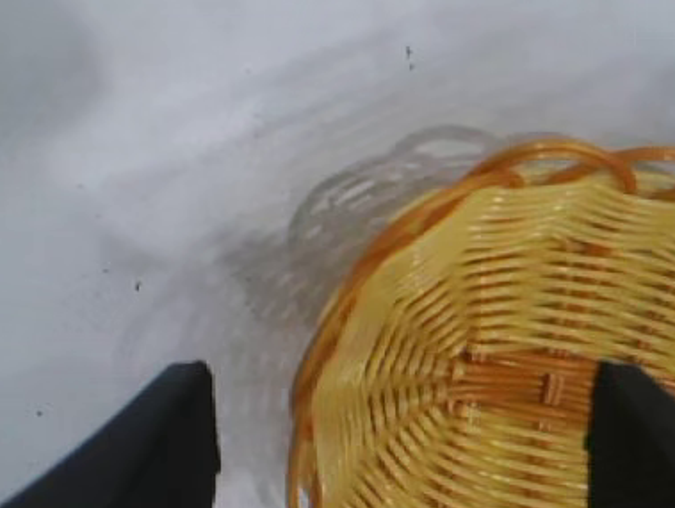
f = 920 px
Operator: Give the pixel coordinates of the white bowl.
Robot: not in frame
